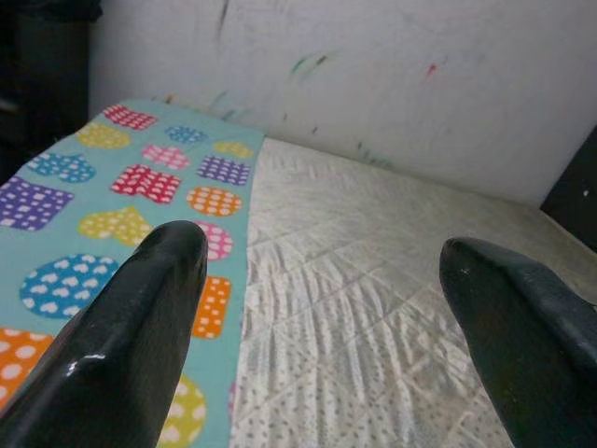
Tell me the distance between the surface at (125, 103) and the surface at (512, 256). Reply in plain English.
=> Measured point to point, the surface at (125, 103) and the surface at (512, 256) are 130.0 cm apart.
So how far is the surface at (141, 313) from the surface at (399, 404)? Reply in plain English.
=> From the surface at (141, 313) to the surface at (399, 404) it is 57.1 cm.
What's the camera's distance to the surface at (512, 256)? Reply in plain English.
=> In camera coordinates, the surface at (512, 256) has a depth of 8.0 cm.
So which is further, the surface at (417, 297) or the surface at (399, 404)? Reply in plain English.
=> Of the surface at (417, 297) and the surface at (399, 404), the more remote from the camera is the surface at (417, 297).
How far away does the surface at (222, 239) sit from the point where this was shot? Reply in plain English.
=> The camera depth at the surface at (222, 239) is 76.8 cm.
